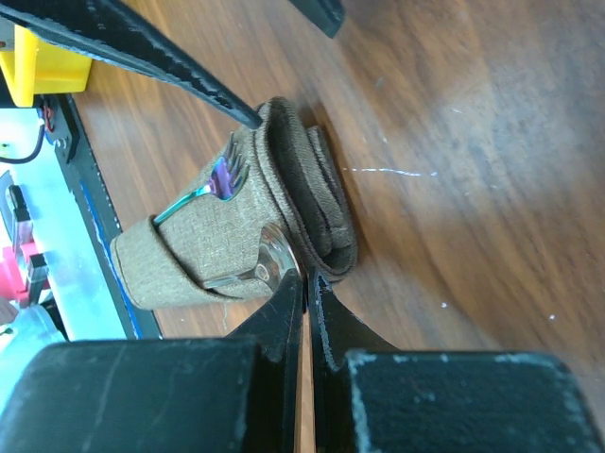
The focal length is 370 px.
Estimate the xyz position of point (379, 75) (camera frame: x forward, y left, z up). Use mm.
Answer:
(144, -27, 61)

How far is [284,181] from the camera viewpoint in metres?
0.162

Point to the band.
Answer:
(180,250)

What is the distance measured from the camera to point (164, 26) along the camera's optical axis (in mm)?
247

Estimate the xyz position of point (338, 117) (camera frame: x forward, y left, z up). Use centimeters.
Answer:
(16.3, -1.3, 5.0)

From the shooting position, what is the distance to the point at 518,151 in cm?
11.6

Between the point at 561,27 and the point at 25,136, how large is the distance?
2.619 feet

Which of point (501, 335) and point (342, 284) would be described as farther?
point (342, 284)

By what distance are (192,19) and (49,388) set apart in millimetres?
243

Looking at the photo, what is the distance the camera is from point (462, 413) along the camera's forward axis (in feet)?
0.098

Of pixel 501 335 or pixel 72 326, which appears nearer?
pixel 501 335

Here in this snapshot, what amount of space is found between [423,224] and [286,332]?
0.084 m

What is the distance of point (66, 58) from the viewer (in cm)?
33.0

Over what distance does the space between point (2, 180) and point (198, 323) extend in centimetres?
86.6

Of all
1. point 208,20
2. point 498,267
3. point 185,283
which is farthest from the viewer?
point 185,283

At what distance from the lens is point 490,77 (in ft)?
0.383

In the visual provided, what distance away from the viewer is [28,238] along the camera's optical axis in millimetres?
851

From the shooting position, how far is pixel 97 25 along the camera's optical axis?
8.1 centimetres
